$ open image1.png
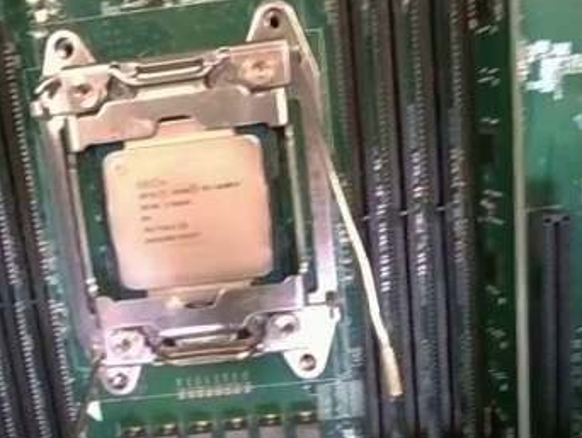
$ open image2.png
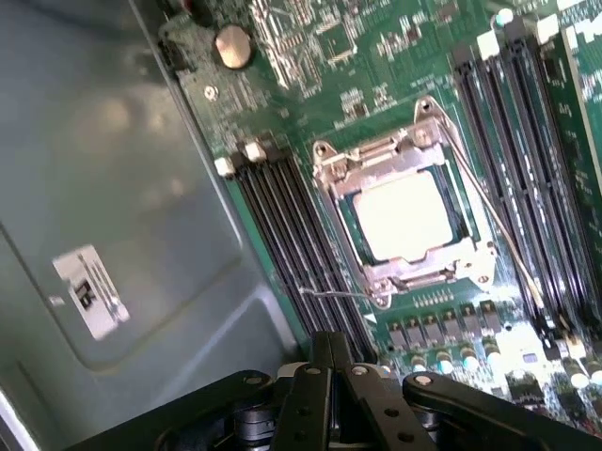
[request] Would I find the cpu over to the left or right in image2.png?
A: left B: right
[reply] B
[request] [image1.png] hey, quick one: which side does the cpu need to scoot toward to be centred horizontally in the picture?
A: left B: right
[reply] B
